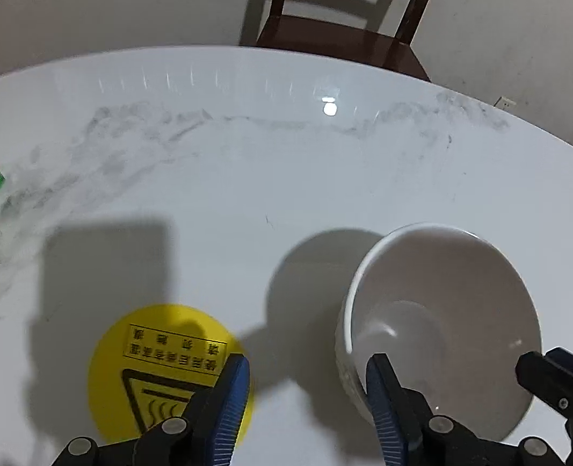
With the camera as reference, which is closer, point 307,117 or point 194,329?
point 194,329

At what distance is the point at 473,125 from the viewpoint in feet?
1.031

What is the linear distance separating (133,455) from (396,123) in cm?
30.8

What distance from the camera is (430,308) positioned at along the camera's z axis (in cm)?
18.3

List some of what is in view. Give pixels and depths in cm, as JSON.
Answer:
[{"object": "table", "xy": [258, 192], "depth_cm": 22.6}, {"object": "yellow sticker", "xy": [161, 370], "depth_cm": 16.2}, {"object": "bowl", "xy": [446, 316], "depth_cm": 17.9}, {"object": "wooden chair", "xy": [338, 37], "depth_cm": 66.2}]

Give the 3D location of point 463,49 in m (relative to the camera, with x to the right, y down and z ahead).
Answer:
(0.526, -0.594, 0.809)

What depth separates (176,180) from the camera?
22.4 cm

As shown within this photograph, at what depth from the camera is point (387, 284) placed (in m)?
0.174

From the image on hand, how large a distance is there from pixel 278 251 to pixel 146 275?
83 millimetres

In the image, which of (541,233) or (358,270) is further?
(541,233)

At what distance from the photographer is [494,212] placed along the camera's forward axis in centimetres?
25.5

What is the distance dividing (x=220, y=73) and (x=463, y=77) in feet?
3.153

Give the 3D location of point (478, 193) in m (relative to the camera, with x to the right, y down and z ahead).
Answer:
(0.171, -0.040, 0.261)

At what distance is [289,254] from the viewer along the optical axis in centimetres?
20.7

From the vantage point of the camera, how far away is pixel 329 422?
0.160 metres

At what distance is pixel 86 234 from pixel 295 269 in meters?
0.143

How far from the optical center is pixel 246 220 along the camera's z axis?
0.705 feet

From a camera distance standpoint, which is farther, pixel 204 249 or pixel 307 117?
pixel 307 117
